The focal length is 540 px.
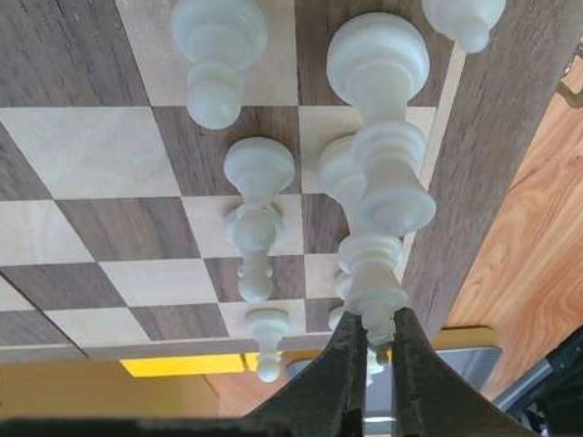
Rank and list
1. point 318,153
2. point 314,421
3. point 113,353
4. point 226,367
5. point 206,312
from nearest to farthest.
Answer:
point 314,421, point 318,153, point 206,312, point 113,353, point 226,367

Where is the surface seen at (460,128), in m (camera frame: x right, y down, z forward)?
(0.039, -0.021, 0.121)

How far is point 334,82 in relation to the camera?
103mm

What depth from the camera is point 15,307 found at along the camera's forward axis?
7.63 inches

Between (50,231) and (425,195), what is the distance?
0.11 metres

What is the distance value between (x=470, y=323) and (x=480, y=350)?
0.02 m

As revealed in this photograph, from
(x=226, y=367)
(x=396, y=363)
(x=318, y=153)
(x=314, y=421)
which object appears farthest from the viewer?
(x=226, y=367)

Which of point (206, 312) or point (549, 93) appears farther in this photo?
point (206, 312)

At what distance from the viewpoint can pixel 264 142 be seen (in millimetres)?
123

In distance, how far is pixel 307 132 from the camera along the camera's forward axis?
0.12 meters

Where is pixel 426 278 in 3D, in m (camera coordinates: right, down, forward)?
(0.047, 0.021, 0.182)

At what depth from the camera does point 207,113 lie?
8.9 centimetres

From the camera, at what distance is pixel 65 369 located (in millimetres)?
285

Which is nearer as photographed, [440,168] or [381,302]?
[381,302]

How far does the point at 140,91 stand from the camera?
0.375ft

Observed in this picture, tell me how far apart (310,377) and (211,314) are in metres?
0.11

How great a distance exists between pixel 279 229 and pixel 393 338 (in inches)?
1.96

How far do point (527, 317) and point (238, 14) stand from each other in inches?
9.49

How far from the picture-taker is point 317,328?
8.42 inches

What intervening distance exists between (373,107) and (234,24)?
2.7 centimetres

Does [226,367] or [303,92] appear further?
[226,367]

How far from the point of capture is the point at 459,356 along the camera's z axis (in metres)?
0.28

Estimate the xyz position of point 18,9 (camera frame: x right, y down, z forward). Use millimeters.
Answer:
(-44, -34, 100)
